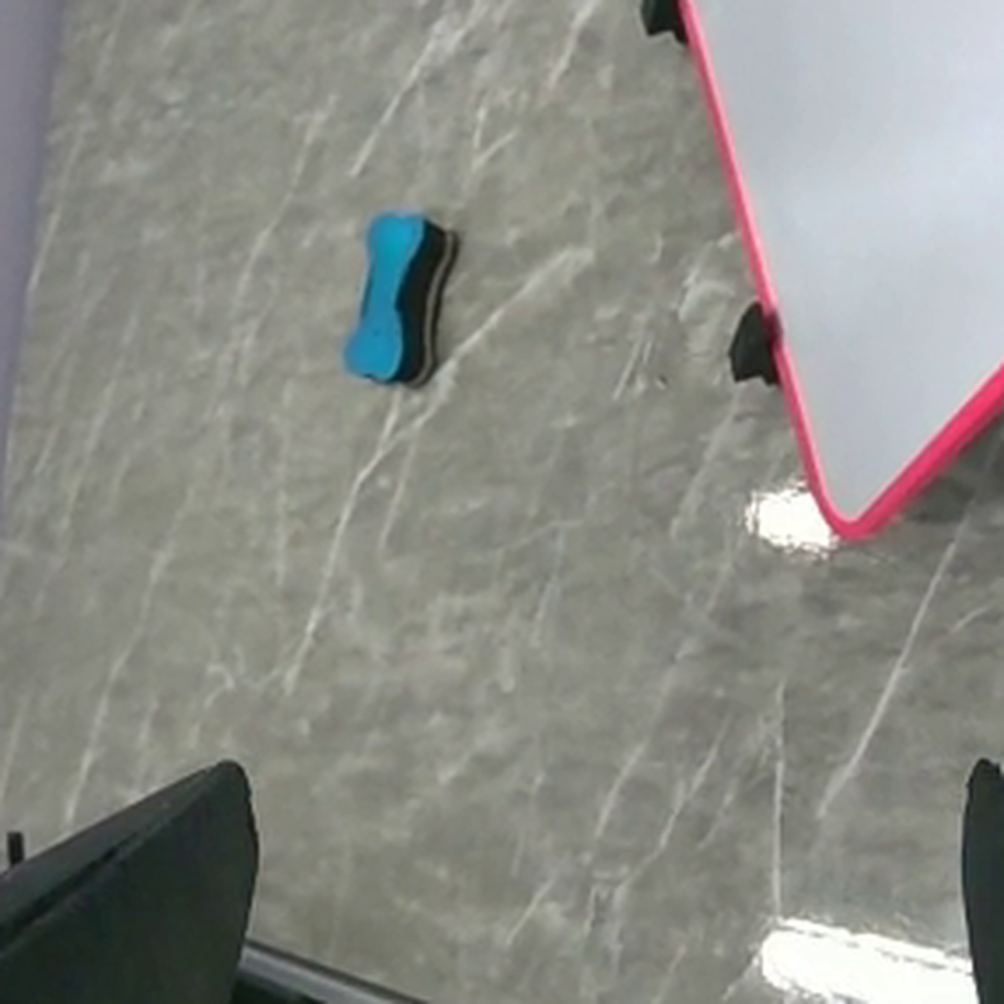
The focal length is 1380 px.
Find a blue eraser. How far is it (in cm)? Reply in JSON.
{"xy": [407, 253], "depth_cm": 58.7}
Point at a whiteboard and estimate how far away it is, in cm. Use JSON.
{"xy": [998, 26], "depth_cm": 32.0}
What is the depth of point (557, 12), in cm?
57.4
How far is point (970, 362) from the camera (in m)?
0.344
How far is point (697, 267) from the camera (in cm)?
51.5
